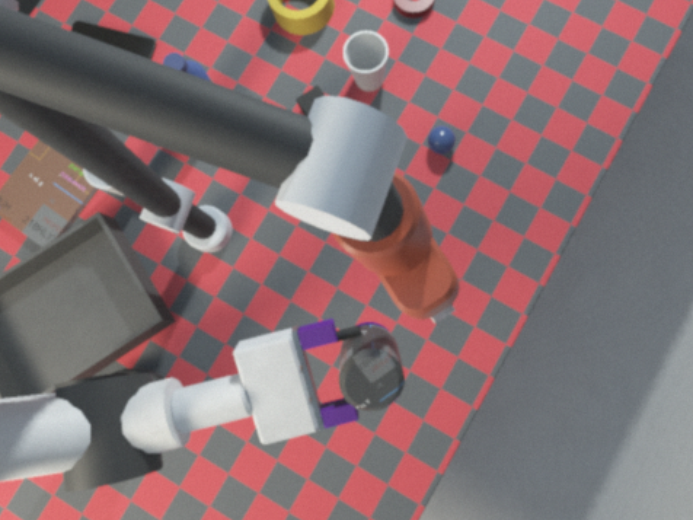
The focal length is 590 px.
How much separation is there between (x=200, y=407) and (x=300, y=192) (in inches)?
14.39

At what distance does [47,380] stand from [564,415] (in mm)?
1151

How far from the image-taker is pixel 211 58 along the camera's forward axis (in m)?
0.992

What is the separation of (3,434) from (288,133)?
0.411 m

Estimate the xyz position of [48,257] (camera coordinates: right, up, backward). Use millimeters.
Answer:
(-455, 5, -942)

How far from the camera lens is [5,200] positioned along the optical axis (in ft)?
3.209

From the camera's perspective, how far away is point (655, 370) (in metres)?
1.445

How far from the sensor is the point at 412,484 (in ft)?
2.792

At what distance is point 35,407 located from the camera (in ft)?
1.818

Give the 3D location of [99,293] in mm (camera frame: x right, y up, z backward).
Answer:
(-381, -52, -947)

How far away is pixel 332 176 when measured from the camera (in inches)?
10.93

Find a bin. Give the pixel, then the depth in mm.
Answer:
(61, 310), 950 mm

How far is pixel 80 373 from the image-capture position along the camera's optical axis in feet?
2.900

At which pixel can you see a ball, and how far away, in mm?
[441, 140], 884 mm

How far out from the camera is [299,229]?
930 millimetres

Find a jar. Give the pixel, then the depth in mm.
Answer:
[370, 369], 540 mm

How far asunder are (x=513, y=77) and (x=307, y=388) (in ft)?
2.038
